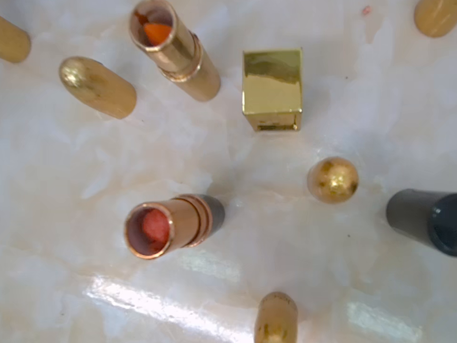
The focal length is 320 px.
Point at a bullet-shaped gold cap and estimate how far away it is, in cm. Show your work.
Location: (95, 85)
Edge pixels: (62, 63), (132, 110)
Span in pixels = sqrt((132 - 62)**2 + (110 - 63)**2) = 84 px
Real span ~ 3.6 cm
Distance from the camera = focal length * real span / span in pixels = 320 * 3.6 / 84 = 13.7 cm
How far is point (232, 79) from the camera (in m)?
0.158
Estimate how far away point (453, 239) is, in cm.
10.4
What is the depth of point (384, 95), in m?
0.150
